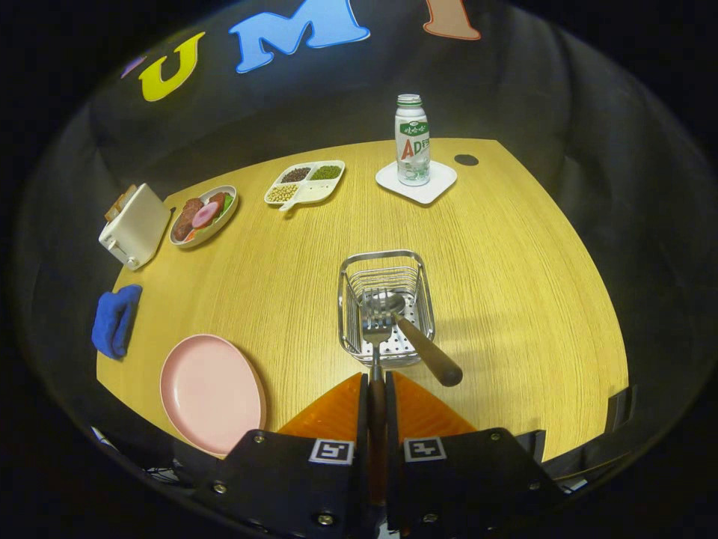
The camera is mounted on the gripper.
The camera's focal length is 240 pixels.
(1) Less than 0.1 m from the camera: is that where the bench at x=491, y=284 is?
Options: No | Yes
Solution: No
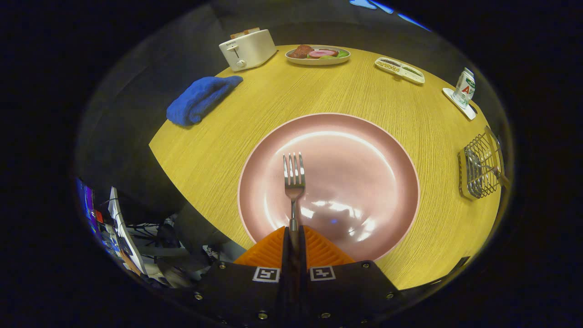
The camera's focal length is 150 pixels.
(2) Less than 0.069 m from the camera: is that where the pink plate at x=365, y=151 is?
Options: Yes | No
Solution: No
